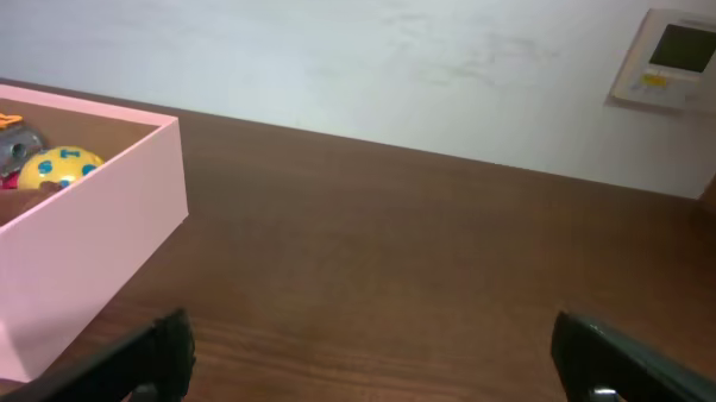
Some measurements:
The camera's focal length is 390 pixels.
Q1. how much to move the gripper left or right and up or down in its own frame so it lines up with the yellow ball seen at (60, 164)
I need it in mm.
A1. left by 257 millimetres, then down by 41 millimetres

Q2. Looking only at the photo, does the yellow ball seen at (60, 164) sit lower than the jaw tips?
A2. no

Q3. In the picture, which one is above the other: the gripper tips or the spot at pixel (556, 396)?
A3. the gripper tips

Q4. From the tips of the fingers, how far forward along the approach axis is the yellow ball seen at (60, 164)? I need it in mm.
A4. about 214 millimetres

